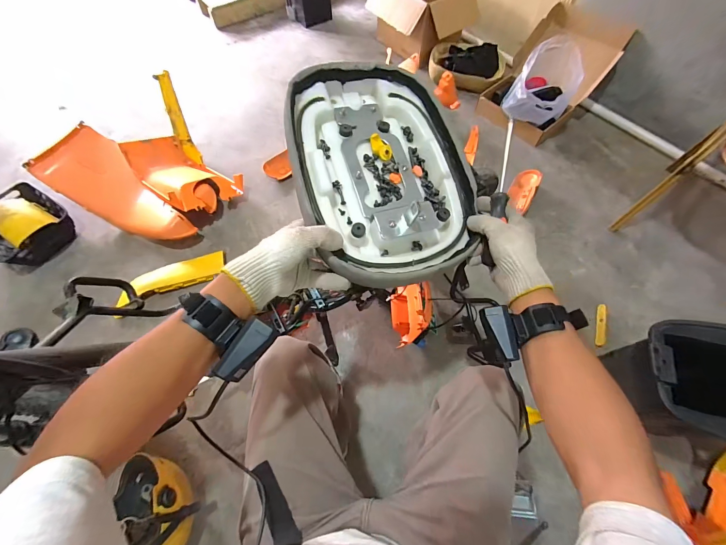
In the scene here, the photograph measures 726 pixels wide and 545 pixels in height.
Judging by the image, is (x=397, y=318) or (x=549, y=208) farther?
(x=549, y=208)

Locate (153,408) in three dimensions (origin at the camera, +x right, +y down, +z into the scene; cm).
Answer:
(-19.6, 12.8, 28.8)

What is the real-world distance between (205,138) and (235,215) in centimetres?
44.5

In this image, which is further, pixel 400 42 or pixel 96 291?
pixel 400 42

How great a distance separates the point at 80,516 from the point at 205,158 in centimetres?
143.2

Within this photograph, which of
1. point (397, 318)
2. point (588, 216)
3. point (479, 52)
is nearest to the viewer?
point (397, 318)

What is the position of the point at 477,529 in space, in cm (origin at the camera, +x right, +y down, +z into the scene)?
(16.2, 36.6, 43.7)

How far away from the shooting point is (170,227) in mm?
1119

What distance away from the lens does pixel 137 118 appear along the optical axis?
150.1cm

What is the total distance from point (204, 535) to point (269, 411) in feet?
1.977

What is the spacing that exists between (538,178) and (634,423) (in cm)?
122.0

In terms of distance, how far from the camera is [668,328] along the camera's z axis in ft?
2.363

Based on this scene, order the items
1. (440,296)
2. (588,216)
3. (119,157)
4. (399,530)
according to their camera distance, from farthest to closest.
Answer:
1. (119,157)
2. (588,216)
3. (440,296)
4. (399,530)

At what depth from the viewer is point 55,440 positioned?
0.794ft

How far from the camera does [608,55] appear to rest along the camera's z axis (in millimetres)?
1366

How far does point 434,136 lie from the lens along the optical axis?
0.519 metres

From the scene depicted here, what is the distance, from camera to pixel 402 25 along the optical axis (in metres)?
1.537

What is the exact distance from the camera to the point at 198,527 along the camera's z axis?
797 mm

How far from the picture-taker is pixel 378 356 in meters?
1.005

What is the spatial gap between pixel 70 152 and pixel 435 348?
1.548 meters

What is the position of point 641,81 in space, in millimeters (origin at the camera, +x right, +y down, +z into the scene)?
(1299, -890, 1431)

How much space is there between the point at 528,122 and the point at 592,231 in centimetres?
60.4

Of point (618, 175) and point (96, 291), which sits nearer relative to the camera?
point (96, 291)
